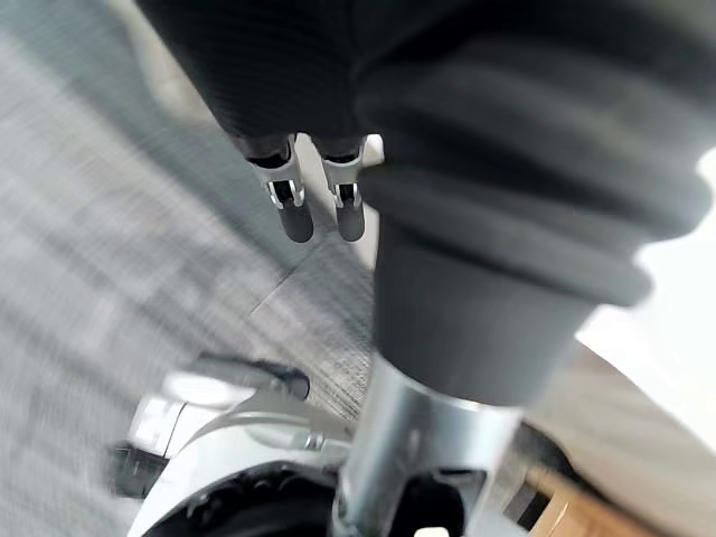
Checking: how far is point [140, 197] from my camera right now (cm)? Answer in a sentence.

Along the camera's viewing axis, point [140, 197] is 52.9 cm out.

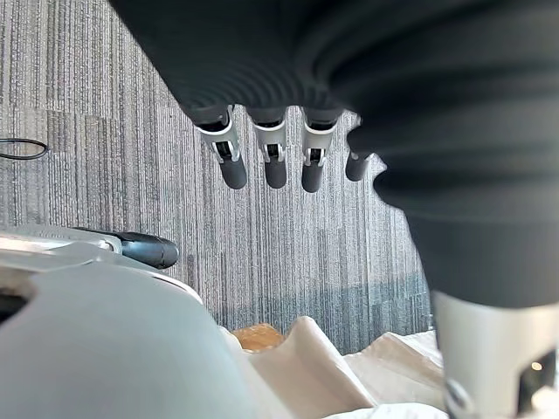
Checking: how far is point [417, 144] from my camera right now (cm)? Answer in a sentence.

Along the camera's viewing axis, point [417, 144] is 5.3 cm out.

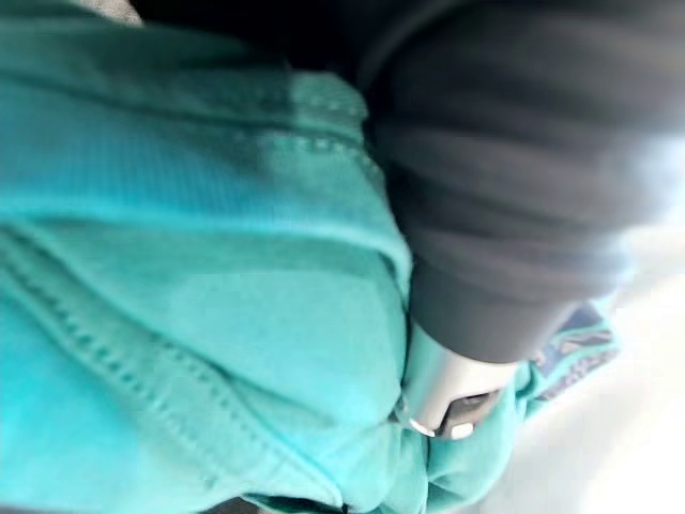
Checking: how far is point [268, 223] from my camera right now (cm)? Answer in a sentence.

Along the camera's viewing axis, point [268, 223] is 7.1 cm out.

